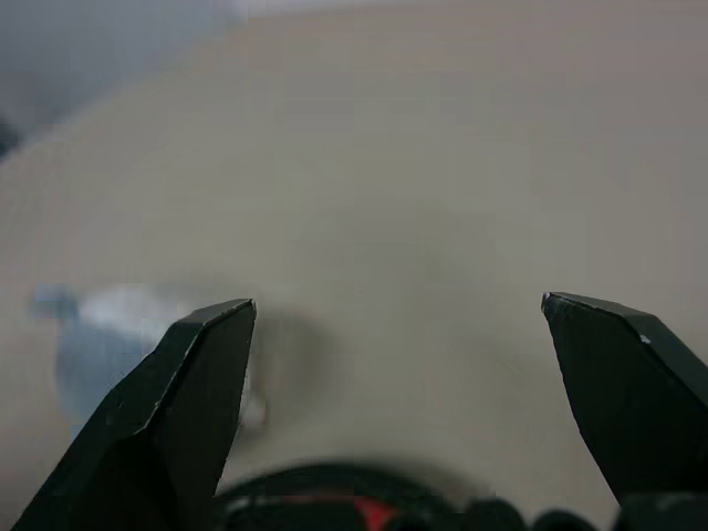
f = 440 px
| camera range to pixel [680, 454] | 6.2 centimeters |
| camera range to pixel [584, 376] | 8.6 centimeters |
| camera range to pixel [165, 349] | 7.1 centimeters |
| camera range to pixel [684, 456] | 6.2 centimeters |
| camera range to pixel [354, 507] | 5.1 centimeters |
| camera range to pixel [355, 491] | 16.7 centimeters |
